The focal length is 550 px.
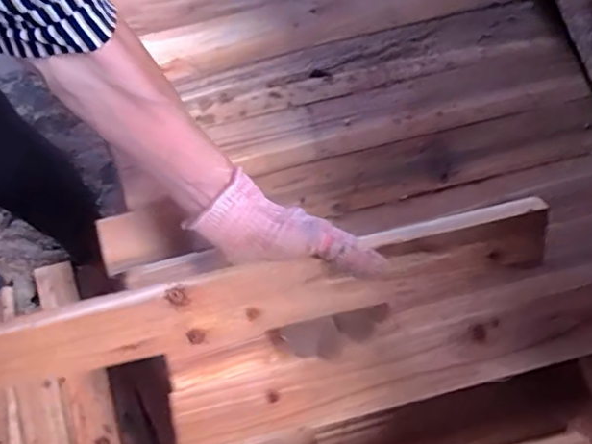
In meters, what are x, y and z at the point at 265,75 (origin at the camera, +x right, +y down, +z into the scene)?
(-0.032, -0.155, 0.581)

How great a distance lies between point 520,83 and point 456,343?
279 mm

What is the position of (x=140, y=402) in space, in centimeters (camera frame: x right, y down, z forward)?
(-25.4, 29.5, 89.5)

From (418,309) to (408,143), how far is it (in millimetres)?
167

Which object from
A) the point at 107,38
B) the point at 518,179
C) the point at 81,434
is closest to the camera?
the point at 107,38

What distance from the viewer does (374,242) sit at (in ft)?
1.447

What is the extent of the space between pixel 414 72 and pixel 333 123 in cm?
10.6

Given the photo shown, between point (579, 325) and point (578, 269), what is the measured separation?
2.04 inches

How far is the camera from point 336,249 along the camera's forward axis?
1.388ft

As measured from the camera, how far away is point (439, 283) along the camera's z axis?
1.554 ft

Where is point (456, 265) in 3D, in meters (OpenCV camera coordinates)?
(0.133, 0.036, 0.461)

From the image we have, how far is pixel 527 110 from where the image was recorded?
57.0 centimetres

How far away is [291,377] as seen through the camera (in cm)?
50.4

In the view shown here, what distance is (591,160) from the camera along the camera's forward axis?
55.5 cm

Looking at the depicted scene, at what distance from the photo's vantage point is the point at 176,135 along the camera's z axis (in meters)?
0.403

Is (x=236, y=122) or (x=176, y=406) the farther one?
(x=236, y=122)

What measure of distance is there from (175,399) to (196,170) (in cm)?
21.6

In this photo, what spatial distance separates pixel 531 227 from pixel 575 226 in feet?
0.411

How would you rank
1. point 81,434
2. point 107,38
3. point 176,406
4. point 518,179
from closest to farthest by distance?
point 107,38, point 176,406, point 518,179, point 81,434

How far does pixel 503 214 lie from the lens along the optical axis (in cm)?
44.3

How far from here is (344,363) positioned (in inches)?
20.11

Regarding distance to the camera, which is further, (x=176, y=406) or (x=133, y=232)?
(x=133, y=232)
